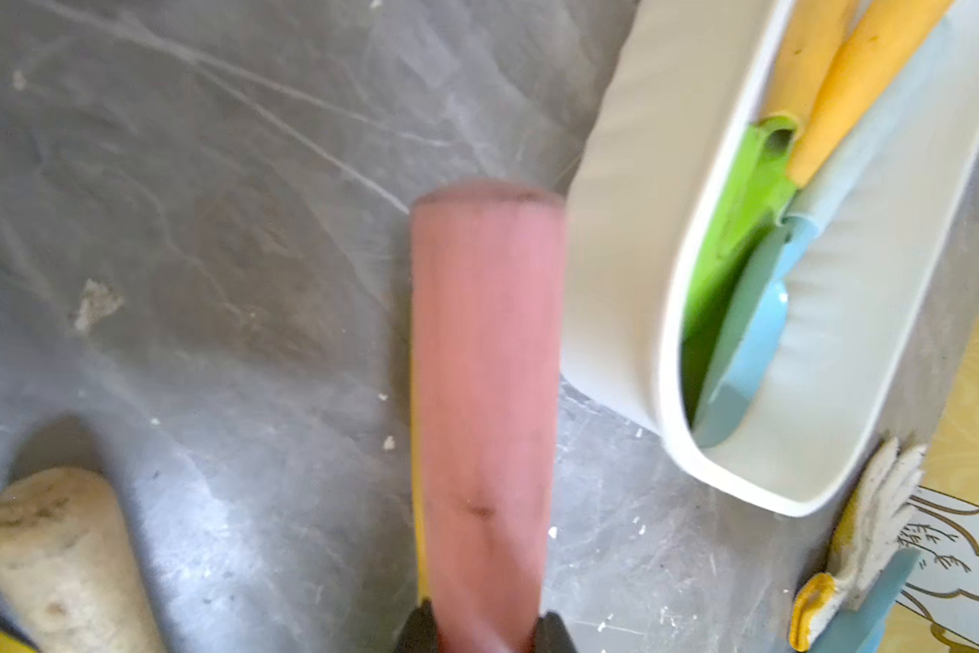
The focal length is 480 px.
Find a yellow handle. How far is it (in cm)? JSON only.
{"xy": [860, 77], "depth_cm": 18.7}
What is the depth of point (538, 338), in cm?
6.8
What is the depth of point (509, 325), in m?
0.065
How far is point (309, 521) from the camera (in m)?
0.145
